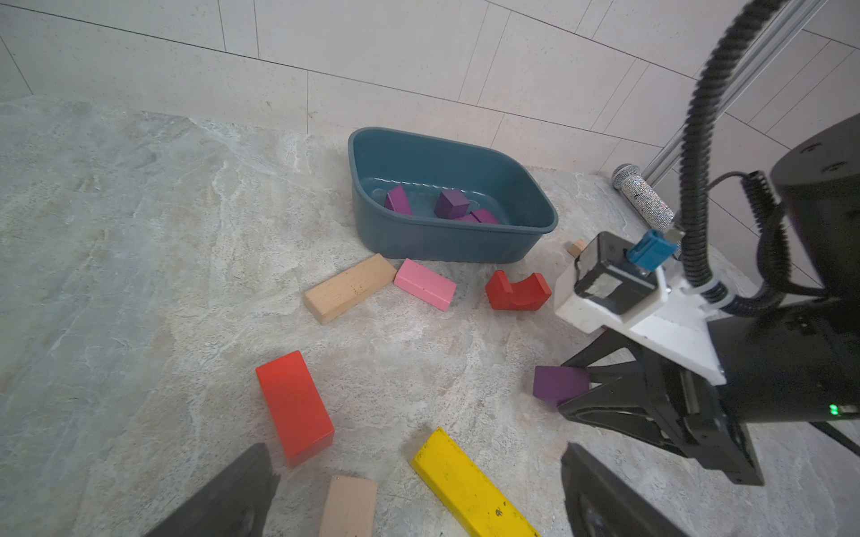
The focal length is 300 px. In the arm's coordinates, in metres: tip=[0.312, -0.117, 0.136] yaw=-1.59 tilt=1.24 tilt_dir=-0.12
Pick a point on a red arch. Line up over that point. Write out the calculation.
Red arch: pixel (518, 291)
Where the gripper would land: (369, 507)
Error right in the picture ≈ 0.141 m
Error up in the picture ≈ 0.186 m
Picture right, in the arm's axes = (cos(yaw), sin(yaw)) = (cos(-1.59), sin(-1.59)) = (-0.019, -1.000)
Picture up, in the arm's axes = (-sin(yaw), cos(yaw)) = (1.000, -0.019)
Move = error right × picture right + error up × picture up = 0.141 × (-0.019, -1.000) + 0.186 × (1.000, -0.019) = (0.183, -0.145) m
New position = tip + move = (0.312, -0.117) + (0.183, -0.145) = (0.495, -0.262) m
Length of the move = √(0.183² + (-0.145)²) = 0.233 m
Lined up before the move (within 0.02 m)? 0.233 ≥ 0.02, so no
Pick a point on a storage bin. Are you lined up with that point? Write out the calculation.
Storage bin: pixel (419, 245)
Where the gripper would land: (369, 507)
Error right in the picture ≈ 0.028 m
Error up in the picture ≈ 0.222 m
Picture right, in the arm's axes = (cos(yaw), sin(yaw)) = (cos(-1.59), sin(-1.59)) = (-0.019, -1.000)
Picture up, in the arm's axes = (-sin(yaw), cos(yaw)) = (1.000, -0.019)
Move = error right × picture right + error up × picture up = 0.028 × (-0.019, -1.000) + 0.222 × (1.000, -0.019) = (0.221, -0.032) m
New position = tip + move = (0.312, -0.117) + (0.221, -0.032) = (0.533, -0.149) m
Length of the move = √(0.221² + (-0.032)²) = 0.223 m
Lined up (within 0.02 m)? 0.223 ≥ 0.02, so no
